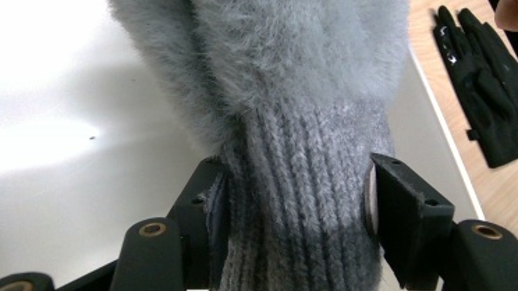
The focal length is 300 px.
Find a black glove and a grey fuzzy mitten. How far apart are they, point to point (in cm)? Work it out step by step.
Black glove: pixel (486, 105), depth ≈ 37.7 cm
Grey fuzzy mitten: pixel (276, 61), depth ≈ 7.5 cm
Gap in the image plane ≈ 27.1 cm
Depth gap = 37.7 - 7.5 = 30.2 cm
Straight-line distance = √(gap in the image plane² + depth gap²) = √(27.1² + 30.2²) = 40.6 cm
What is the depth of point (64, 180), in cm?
14.7
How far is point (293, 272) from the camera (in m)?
0.078
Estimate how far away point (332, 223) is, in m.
0.076
